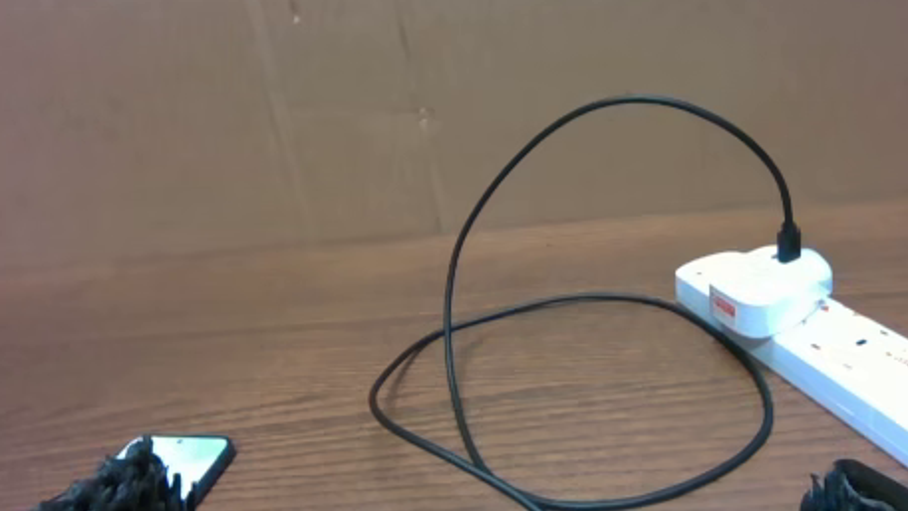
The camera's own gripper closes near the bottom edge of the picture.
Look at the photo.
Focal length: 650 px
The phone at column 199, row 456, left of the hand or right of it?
left
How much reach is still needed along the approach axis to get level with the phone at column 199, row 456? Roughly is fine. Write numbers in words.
twenty-two centimetres
